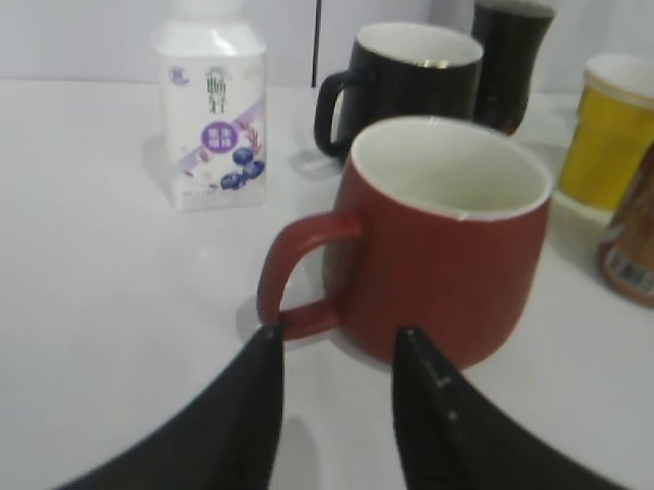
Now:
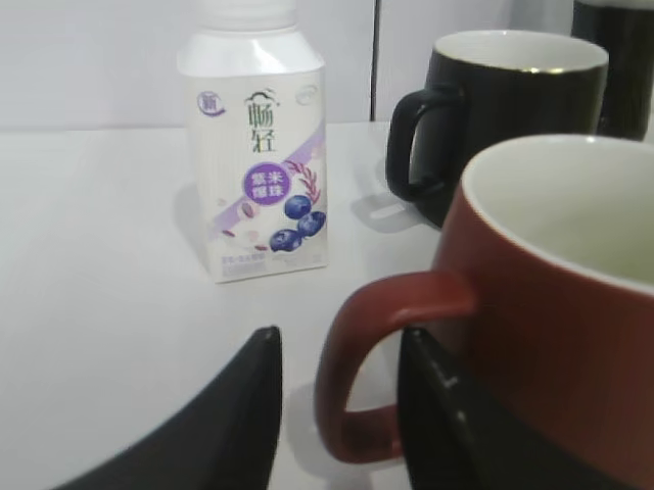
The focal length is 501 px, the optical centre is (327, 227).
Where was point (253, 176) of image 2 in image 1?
[209, 131]
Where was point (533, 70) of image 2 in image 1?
[426, 63]
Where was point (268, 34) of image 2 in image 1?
[223, 24]
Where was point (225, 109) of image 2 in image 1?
[189, 80]
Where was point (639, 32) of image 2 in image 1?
[520, 32]
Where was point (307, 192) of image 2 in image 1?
[250, 145]
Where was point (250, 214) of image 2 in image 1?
[206, 160]
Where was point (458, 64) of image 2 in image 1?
[371, 54]
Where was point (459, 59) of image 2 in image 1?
[372, 50]
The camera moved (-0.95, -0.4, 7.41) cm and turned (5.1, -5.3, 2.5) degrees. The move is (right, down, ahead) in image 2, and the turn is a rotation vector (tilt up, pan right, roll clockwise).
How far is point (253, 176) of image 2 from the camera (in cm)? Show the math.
Same point in image 1: (209, 131)
Lens distortion: small
Without the rotation = (209, 131) rotated by (-5.1, 5.3, -2.5) degrees = (255, 182)
Parallax in y = 182 - 176 = 6 px, too small to triangulate
Depth by eye ≈ 20.0 cm
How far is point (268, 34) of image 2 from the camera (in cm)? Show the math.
Same point in image 1: (223, 24)
Lens distortion: small
Without the rotation = (223, 24) rotated by (-5.1, 5.3, -2.5) degrees = (266, 80)
Parallax in y = 80 - 34 = 46 px
Pixels from centre = 80 - 227 = -147 px
Depth = (focal length · move down - pixels from centre · move ahead) / parallax = (501 · (-0.4) - (-147) · 7.41) / 46 = (-200.4 - (-1089.27)) / 46 = 888.87 / 46 = 19.3 cm
